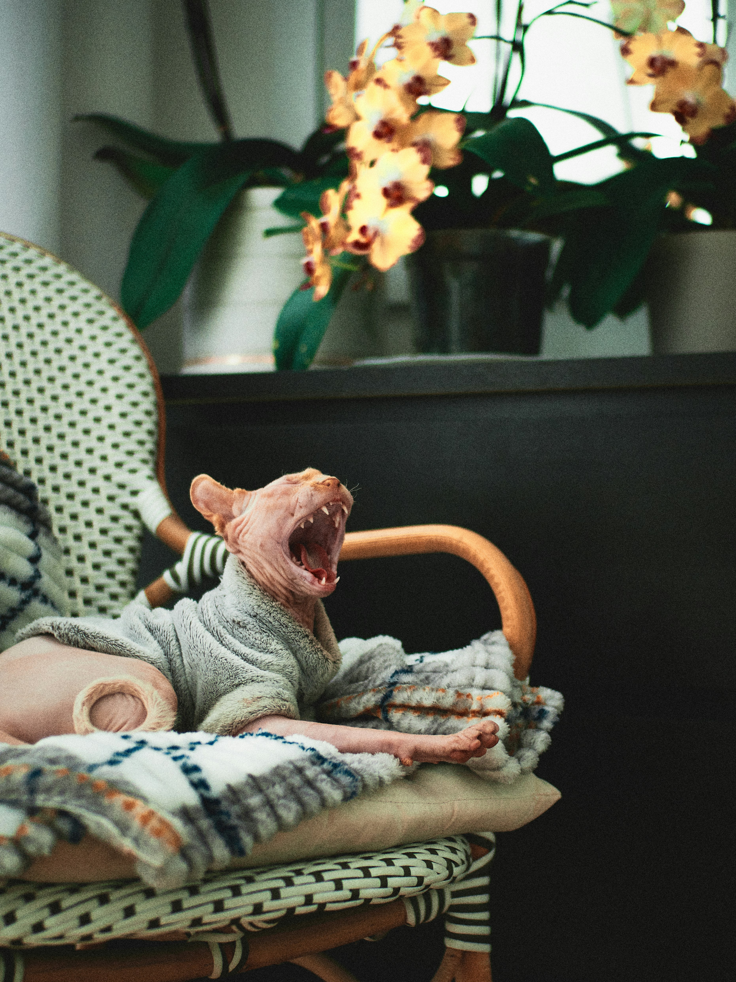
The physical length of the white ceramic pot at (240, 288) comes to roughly 21 cm.
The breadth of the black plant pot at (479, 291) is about 13 cm.
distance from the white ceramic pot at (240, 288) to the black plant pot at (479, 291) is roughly 27 cm
